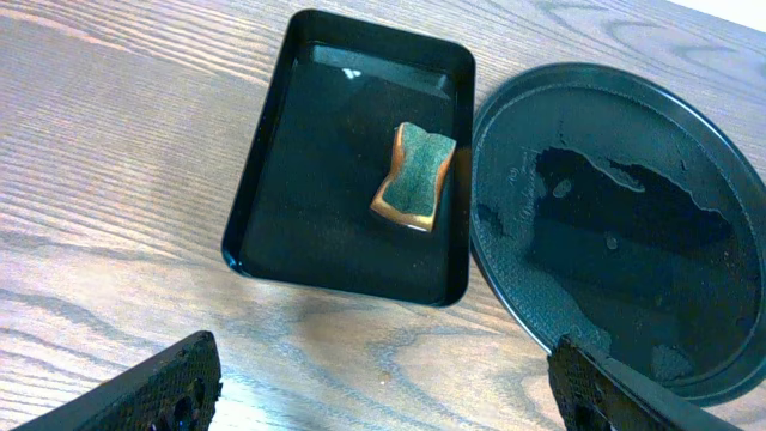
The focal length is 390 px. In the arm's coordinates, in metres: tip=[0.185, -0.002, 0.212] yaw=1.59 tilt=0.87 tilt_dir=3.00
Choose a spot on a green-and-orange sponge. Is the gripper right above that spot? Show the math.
Green-and-orange sponge: at (417, 177)
Where the gripper would land: (328, 371)
Error right in the picture ≈ 0.064 m
Error up in the picture ≈ 0.155 m
Picture right, in the arm's axes = (cos(yaw), sin(yaw)) = (cos(1.59), sin(1.59)) = (-0.019, 1.000)
Picture up, in the arm's axes = (-sin(yaw), cos(yaw)) = (-1.000, -0.019)
Move = error right · picture right + error up · picture up = 0.064 · (-0.019, 1.000) + 0.155 · (-1.000, -0.019) = (-0.156, 0.061) m
Goal = tip + move = (0.185, -0.002) + (-0.156, 0.061) = (0.029, 0.059) m
Distance to move = √((-0.156)² + 0.061²) = 0.168 m
Lined up (within 0.02 m)? 0.168 ≥ 0.02, so no
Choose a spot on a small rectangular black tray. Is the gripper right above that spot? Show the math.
Small rectangular black tray: at (312, 180)
Where the gripper would land: (328, 371)
Error right in the picture ≈ -0.024 m
Error up in the picture ≈ 0.159 m
Picture right, in the arm's axes = (cos(yaw), sin(yaw)) = (cos(1.59), sin(1.59)) = (-0.019, 1.000)
Picture up, in the arm's axes = (-sin(yaw), cos(yaw)) = (-1.000, -0.019)
Move = error right · picture right + error up · picture up = -0.024 · (-0.019, 1.000) + 0.159 · (-1.000, -0.019) = (-0.159, -0.027) m
Goal = tip + move = (0.185, -0.002) + (-0.159, -0.027) = (0.026, -0.029) m
Distance to move = √((-0.159)² + (-0.027)²) = 0.161 m
Lined up (within 0.02 m)? 0.161 ≥ 0.02, so no
